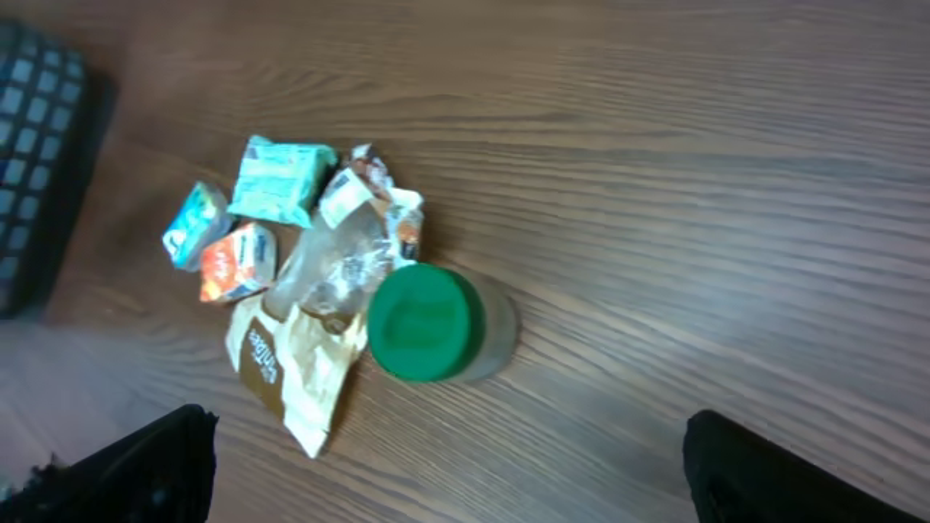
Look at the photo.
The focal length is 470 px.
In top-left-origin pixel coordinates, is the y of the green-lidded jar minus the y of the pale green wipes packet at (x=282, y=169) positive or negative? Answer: Positive
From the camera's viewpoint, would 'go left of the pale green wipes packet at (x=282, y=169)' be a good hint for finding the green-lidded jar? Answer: No
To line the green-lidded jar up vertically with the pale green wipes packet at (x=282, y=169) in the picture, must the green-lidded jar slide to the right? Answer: No
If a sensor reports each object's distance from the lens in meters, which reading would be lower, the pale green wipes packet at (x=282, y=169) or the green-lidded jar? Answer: The green-lidded jar
